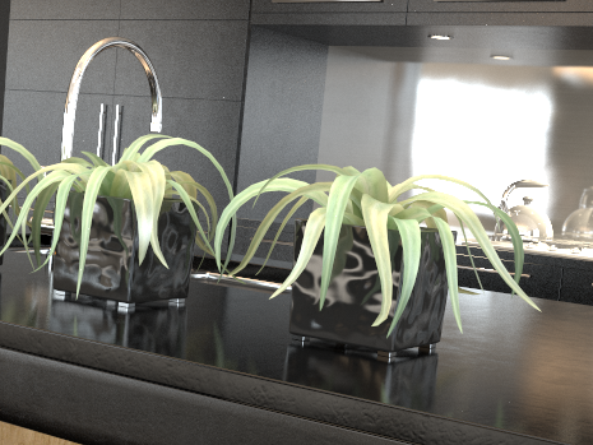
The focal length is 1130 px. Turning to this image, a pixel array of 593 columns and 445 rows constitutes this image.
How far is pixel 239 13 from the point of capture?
4.84 meters

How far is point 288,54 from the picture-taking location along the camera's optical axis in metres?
5.11

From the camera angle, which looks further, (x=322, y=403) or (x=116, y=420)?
(x=116, y=420)

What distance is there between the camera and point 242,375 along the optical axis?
1125 mm

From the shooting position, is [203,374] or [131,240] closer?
[203,374]

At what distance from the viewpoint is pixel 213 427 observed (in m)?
1.14

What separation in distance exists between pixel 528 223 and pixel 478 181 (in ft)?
2.21

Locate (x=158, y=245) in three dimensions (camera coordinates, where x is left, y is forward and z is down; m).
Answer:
(0.18, 1.46, 0.03)

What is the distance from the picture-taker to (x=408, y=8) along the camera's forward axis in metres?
4.44

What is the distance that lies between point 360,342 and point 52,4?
4.39 m

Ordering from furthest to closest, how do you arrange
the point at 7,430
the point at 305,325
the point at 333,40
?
the point at 333,40 > the point at 7,430 > the point at 305,325

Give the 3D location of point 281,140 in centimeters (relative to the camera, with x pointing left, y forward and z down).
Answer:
(7, 513, -37)

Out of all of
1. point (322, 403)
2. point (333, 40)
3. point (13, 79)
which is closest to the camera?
point (322, 403)

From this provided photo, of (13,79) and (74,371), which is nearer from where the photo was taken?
(74,371)

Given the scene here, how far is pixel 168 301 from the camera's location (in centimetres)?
162

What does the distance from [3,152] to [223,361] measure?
4.60m

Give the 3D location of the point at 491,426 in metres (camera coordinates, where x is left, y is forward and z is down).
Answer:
(-0.17, 1.00, 0.18)

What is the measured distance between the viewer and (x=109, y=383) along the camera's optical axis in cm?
121

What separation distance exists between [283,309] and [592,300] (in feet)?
8.69

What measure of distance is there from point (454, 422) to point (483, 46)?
410 cm

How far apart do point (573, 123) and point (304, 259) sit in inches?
147

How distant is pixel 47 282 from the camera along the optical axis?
1.70 m

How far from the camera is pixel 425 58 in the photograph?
5156 mm
